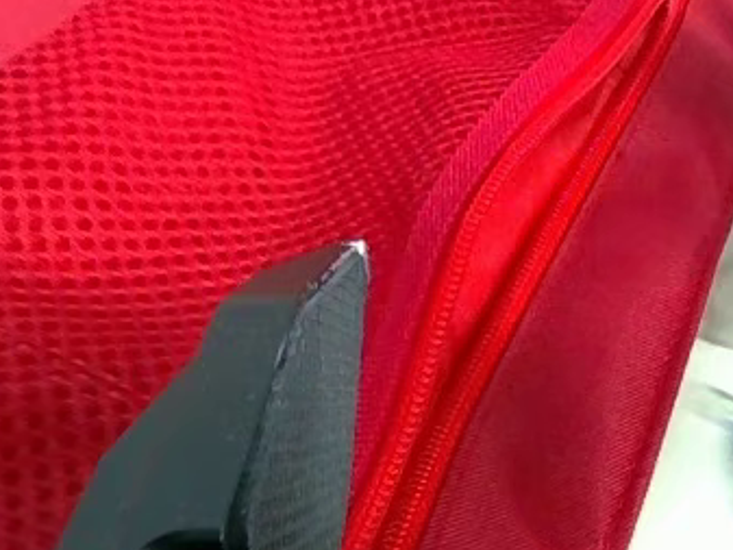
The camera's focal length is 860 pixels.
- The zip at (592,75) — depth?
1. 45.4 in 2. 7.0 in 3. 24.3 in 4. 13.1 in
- 2.
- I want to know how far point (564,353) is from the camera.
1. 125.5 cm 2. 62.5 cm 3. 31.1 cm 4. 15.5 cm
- 4.
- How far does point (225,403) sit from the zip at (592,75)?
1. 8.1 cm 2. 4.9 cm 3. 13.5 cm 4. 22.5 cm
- 3.
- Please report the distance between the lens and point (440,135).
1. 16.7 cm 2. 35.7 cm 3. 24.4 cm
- 1.
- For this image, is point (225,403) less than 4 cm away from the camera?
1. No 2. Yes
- 1.
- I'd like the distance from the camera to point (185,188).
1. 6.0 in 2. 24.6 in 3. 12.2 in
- 1.
